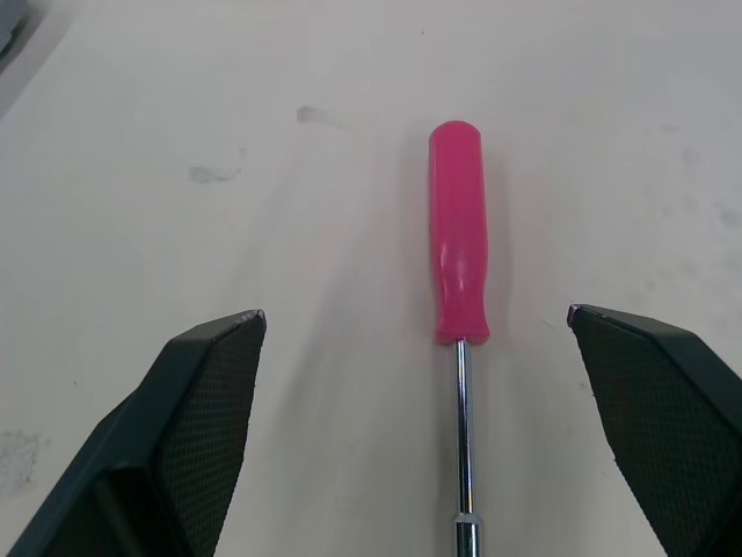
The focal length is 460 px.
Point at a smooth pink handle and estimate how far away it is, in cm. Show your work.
Position in the image: (457, 174)
Edge pixels: (430, 234), (486, 231)
Apparent size = sqrt((486 - 430)^2 + (234 - 231)^2) = 56 px
True size ≈ 1.9 cm
Distance from the camera = focal length * true size / apparent size = 460 * 1.9 / 56 = 15.6 cm
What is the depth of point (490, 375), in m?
0.149
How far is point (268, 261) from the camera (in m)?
0.174
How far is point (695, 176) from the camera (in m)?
0.168
